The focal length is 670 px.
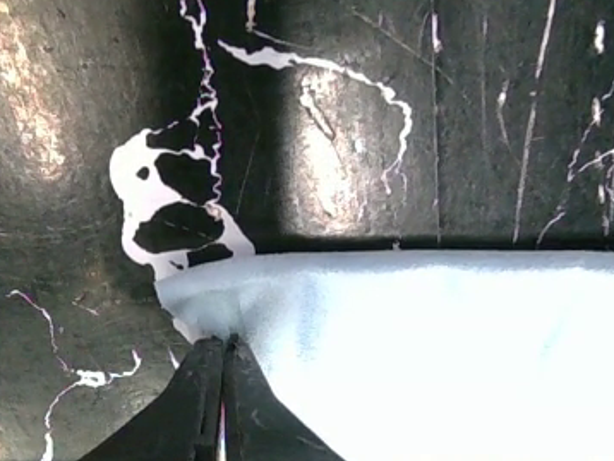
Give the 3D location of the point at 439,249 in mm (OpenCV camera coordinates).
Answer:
(27, 4, 145)

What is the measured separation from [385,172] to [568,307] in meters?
0.052

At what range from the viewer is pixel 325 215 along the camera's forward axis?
137mm

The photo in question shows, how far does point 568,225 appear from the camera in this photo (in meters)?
0.146

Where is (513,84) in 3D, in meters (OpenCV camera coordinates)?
(0.038, -0.027, 0.130)

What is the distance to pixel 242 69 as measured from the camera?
0.121 metres

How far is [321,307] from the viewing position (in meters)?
0.143

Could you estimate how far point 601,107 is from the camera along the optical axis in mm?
135

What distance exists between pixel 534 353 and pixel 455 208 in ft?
0.137

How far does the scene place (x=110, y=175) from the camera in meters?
0.126

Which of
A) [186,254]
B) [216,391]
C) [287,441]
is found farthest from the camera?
[186,254]

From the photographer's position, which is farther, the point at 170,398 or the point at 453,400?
the point at 453,400

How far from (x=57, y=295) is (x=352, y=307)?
63mm

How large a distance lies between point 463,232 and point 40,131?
0.285ft

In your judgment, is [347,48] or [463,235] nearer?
[347,48]

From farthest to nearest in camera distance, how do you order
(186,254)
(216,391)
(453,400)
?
(453,400) → (186,254) → (216,391)

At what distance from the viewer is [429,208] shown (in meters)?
0.140

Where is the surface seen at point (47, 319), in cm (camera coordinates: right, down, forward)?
(-5.6, 1.9, 13.9)

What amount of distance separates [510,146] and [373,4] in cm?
4.0

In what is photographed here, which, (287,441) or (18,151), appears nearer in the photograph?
(287,441)

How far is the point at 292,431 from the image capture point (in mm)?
92

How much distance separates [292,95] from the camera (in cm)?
12.5

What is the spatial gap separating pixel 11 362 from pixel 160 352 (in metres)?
0.034
